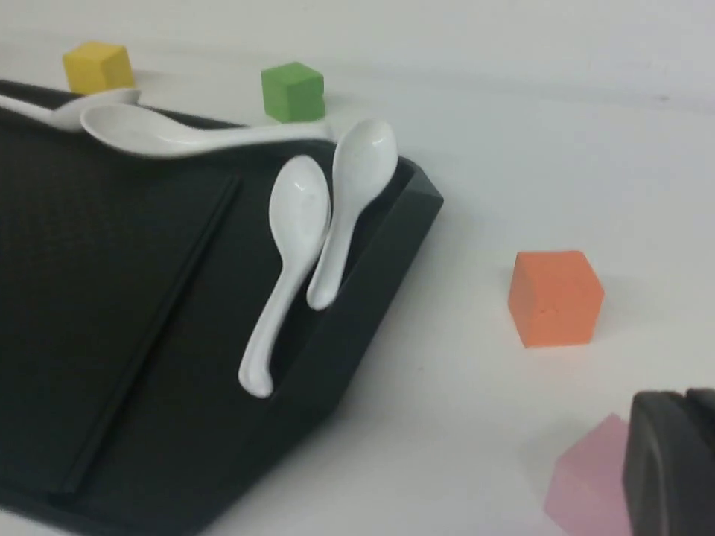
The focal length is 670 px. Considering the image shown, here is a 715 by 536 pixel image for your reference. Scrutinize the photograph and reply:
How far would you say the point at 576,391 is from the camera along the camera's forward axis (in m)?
0.30

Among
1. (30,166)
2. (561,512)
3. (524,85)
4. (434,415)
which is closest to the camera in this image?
(561,512)

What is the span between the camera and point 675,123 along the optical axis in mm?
503

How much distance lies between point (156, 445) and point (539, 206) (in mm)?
265

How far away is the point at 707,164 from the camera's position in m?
0.46

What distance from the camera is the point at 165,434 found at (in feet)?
0.90

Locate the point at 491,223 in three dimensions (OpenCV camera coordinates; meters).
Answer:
(0.081, -0.027, 0.402)

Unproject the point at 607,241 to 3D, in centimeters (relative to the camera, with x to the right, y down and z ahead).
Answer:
(14.6, -1.5, 38.7)

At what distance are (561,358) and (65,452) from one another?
216 millimetres

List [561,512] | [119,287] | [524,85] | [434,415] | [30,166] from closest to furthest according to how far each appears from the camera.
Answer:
1. [561,512]
2. [434,415]
3. [119,287]
4. [30,166]
5. [524,85]

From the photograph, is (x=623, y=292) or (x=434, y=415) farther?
(x=623, y=292)

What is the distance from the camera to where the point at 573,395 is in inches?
11.71

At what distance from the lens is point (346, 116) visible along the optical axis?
513 millimetres

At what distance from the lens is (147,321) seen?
1.066ft

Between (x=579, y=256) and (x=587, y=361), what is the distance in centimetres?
5.0

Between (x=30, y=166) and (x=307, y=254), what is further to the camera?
(x=30, y=166)

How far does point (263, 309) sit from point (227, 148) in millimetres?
156

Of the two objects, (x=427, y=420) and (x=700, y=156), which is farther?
(x=700, y=156)

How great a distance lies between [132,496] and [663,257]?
29.7cm

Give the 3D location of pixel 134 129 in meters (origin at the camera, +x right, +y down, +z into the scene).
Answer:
(-0.141, -0.088, 0.439)

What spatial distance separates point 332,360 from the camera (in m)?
0.29

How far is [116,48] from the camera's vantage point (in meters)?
0.51

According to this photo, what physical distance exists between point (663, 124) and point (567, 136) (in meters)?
0.08
